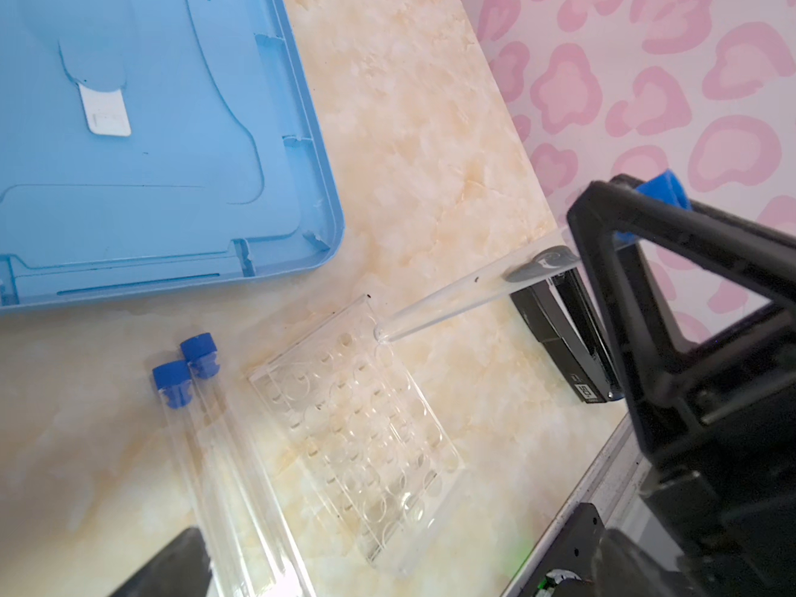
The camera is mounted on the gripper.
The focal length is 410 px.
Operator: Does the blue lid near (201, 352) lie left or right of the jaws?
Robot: Left!
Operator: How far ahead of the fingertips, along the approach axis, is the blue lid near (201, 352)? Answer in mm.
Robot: The blue lid near (201, 352) is 120 millimetres ahead.
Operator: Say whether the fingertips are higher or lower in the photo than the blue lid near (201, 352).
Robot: The fingertips are lower in the photo.
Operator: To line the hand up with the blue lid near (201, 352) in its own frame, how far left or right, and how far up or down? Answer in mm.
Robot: The gripper should go 99 millimetres to the left and 21 millimetres down.
